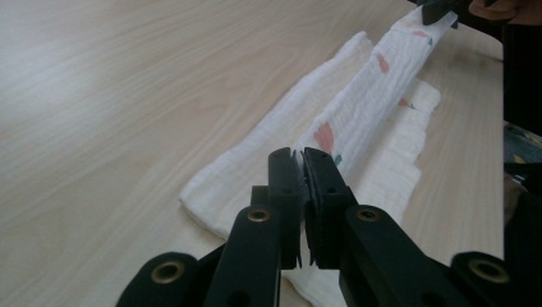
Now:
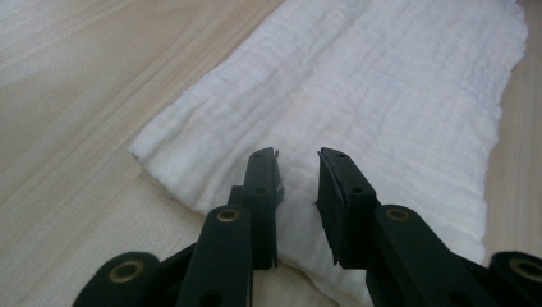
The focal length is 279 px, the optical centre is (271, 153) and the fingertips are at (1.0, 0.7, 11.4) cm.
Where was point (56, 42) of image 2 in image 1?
[138, 132]
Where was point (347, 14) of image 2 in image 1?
[320, 99]
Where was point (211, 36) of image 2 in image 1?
[234, 124]
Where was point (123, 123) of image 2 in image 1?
[178, 184]
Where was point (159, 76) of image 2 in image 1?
[200, 152]
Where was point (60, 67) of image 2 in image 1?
[140, 148]
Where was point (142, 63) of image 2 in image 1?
[190, 144]
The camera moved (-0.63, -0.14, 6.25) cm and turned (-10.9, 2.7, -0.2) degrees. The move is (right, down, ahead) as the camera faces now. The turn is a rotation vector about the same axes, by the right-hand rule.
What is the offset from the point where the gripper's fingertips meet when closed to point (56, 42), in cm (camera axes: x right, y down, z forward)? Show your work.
Same point in image 1: (138, 132)
Lens distortion: small
Corrected for the turn = (138, 132) rotated by (10.9, -2.7, 0.2) degrees = (117, 75)
Disparity in x = 117 − 56 = 61 px
Pixels from centre = 117 − 271 = -154 px
Depth = (focal length × move right − pixels from centre × move ahead) ÷ disparity = (279 × (-0.63) − (-154) × 6.25) ÷ 61 = (-175.77 − (-962.5)) ÷ 61 = 786.73 ÷ 61 = 12.9 cm
Right of the camera ≈ -10.1 cm
Down from the camera ≈ -5.2 cm
Offset = (right, down, depth) − fingertips = (-10.1, -5.2, 12.9) − (1.0, 0.7, 11.4) = (-11.1, -5.9, 1.5) cm
Between the fingers? no
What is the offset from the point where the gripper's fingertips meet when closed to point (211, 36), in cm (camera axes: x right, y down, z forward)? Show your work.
Same point in image 1: (234, 124)
Lens distortion: small
Corrected for the turn = (234, 124) rotated by (10.9, -2.7, 0.2) degrees = (219, 68)
Disparity in y = 68 − 36 = 32 px
Pixels from centre = 68 − 153 = -85 px
Depth = (focal length × move down − pixels from centre × move ahead) ÷ disparity = (279 × (-0.14) − (-85) × 6.25) ÷ 32 = (-39.06 − (-531.25)) ÷ 32 = 492.19 ÷ 32 = 15.4 cm
Right of the camera = (x − centre x) × depth ÷ focal length = (211 − 271) × 15.4 ÷ 279 = -3.3 cm
Down from the camera = (y − centre y) × depth ÷ focal length = (36 − 153) × 15.4 ÷ 279 = -6.5 cm
Offset = (right, down, depth) − fingertips = (-3.3, -6.5, 15.4) − (1.0, 0.7, 11.4) = (-4.3, -7.2, 4.0) cm
Between the fingers? no
